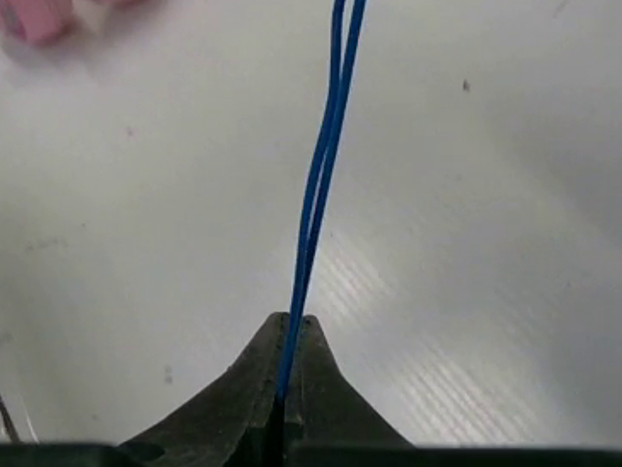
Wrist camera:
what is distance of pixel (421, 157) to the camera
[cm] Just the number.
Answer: 35.6
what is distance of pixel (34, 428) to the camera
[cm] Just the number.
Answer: 34.8
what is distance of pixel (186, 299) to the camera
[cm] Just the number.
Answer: 35.8
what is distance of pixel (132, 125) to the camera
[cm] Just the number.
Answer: 43.0
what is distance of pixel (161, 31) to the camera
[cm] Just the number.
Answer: 46.3
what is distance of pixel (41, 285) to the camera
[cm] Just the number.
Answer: 39.1
